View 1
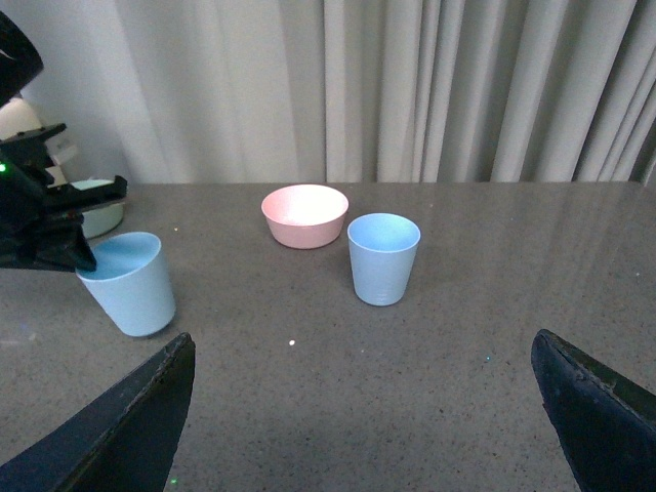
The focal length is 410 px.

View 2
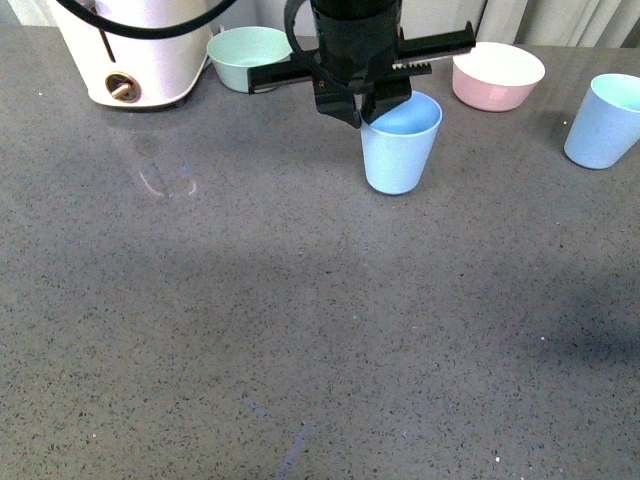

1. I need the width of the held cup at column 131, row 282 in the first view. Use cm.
7.3
